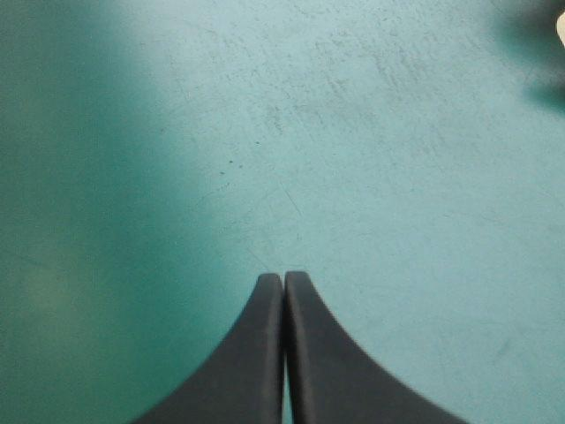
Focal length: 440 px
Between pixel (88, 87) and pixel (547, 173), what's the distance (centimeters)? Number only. 41.8
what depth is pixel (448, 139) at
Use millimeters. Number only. 368
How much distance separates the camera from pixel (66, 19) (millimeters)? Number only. 502
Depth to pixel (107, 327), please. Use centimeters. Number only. 30.2
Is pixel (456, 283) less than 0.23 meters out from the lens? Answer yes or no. No
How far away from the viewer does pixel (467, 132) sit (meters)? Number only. 0.370
